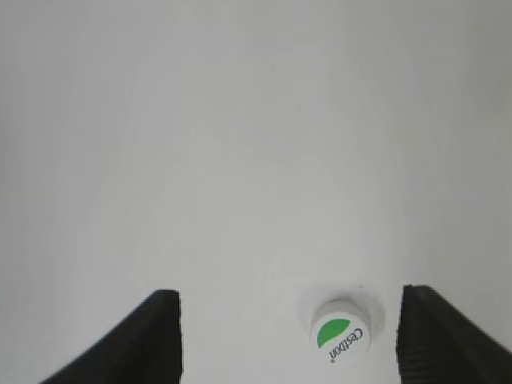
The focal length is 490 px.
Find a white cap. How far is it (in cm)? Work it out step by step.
Pixel: (340, 335)
Edge pixels: (341, 300), (341, 364)
Apparent span = 364 − 300 = 64 px
Real span ≈ 3.3 cm
Distance from the camera = focal length × real span / apparent span = 490 × 3.3 / 64 = 25.3 cm
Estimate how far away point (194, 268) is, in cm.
28.7
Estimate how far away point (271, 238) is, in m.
0.276
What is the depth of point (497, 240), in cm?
25.3
